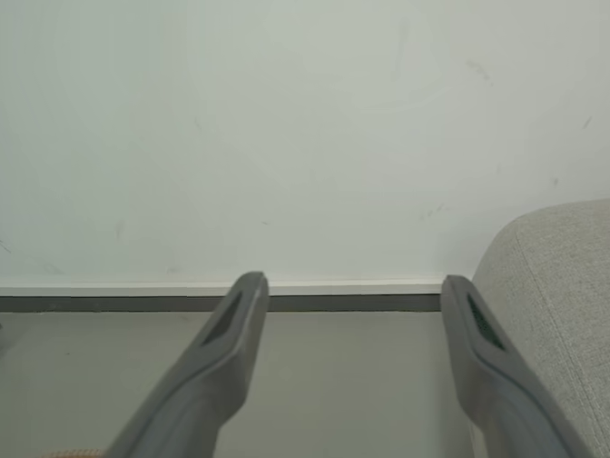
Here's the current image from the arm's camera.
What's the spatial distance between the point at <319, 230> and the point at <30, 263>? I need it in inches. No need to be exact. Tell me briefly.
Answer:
Roughly 23 inches.
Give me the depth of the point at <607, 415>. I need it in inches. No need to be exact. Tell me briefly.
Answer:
I'd estimate 9 inches.
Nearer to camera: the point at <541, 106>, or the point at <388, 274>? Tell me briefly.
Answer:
Should be the point at <541, 106>.
